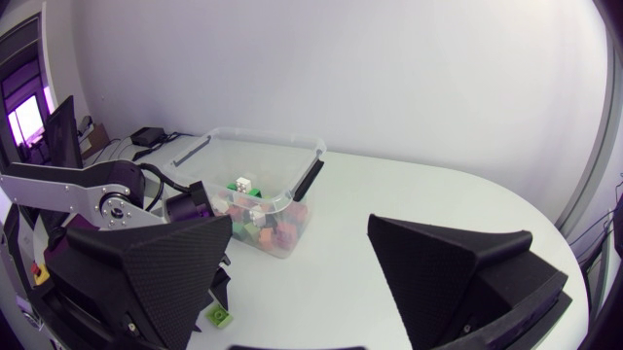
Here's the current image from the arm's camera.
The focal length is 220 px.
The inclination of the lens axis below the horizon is 36°.
